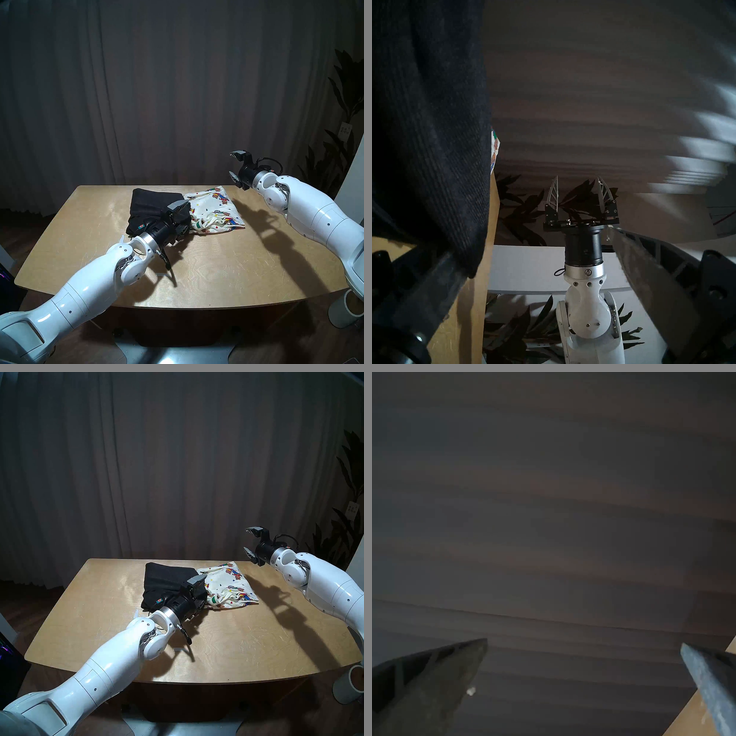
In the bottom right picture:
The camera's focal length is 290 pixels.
**I want to know how far the surface at (399, 716) is from the surface at (423, 645).**
128.0 centimetres

**The surface at (564, 627): more than 64 centimetres from the lens or not?**
yep

**Depth to the surface at (399, 716), please.**
6.3 centimetres

**Is the surface at (503, 666) farther from the camera than the surface at (480, 480), or is it the other way around?**
the surface at (503, 666)

**Need depth of the surface at (625, 394) from the camera.**
63.7 centimetres

**Does the surface at (423, 645) appear closer to the camera than the surface at (717, 601) in this picture?**
nope

